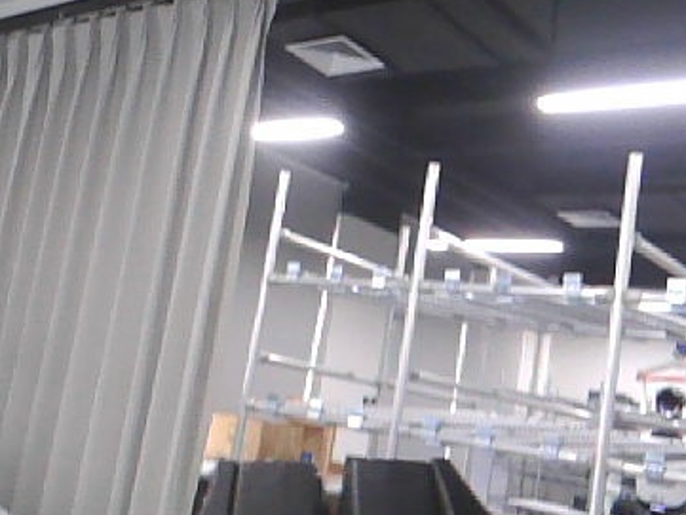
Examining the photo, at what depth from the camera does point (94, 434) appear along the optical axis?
2735mm

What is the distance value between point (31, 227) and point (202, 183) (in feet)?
2.56

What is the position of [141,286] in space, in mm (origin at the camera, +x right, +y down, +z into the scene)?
(-606, 87, 2814)

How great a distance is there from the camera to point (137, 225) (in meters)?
2.91

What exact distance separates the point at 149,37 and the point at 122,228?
0.71 m

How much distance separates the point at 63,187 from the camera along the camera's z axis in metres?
3.19

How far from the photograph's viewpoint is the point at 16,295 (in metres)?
3.14

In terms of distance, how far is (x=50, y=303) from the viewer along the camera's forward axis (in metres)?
3.03

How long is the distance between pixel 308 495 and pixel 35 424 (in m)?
2.99

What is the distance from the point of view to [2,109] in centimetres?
351.3

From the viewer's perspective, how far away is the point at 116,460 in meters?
2.65

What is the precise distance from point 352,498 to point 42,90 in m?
3.57

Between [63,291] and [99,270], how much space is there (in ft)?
0.53

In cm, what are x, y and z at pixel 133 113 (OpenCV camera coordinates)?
(-69.0, -47.7, 310.6)

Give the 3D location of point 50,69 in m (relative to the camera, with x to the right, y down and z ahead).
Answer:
(-1.070, -0.688, 3.449)

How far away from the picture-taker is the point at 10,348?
10.084 feet

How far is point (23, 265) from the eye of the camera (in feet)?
10.43

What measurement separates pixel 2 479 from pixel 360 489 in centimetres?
307.5
